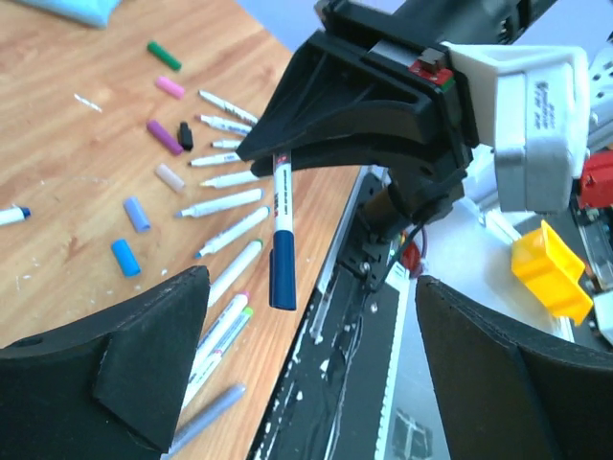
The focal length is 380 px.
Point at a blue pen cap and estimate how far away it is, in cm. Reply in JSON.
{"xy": [120, 248], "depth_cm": 30.5}
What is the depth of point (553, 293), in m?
0.74
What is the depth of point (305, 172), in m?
0.51
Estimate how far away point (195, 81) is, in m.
0.47
